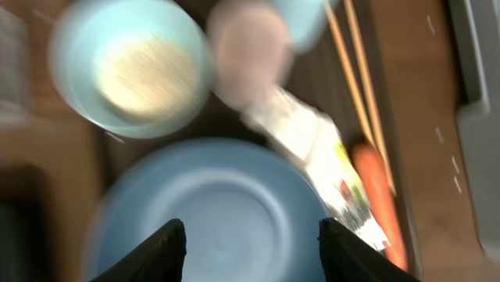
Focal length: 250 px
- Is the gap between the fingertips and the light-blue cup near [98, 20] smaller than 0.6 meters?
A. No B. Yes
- B. Yes
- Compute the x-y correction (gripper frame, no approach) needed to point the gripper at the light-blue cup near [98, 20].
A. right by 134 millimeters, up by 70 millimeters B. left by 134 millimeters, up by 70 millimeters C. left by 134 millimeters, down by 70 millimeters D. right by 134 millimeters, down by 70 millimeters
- B. left by 134 millimeters, up by 70 millimeters
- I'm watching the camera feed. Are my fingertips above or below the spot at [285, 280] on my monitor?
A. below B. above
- B. above
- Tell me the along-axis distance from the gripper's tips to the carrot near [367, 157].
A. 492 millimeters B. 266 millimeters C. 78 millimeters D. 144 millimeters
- D. 144 millimeters
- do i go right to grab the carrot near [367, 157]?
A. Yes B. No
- A. Yes
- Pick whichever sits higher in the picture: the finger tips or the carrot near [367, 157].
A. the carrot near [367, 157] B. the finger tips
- A. the carrot near [367, 157]
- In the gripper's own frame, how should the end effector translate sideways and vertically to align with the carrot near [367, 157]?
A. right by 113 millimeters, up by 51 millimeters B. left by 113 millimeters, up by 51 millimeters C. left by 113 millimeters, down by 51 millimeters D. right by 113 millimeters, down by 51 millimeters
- D. right by 113 millimeters, down by 51 millimeters
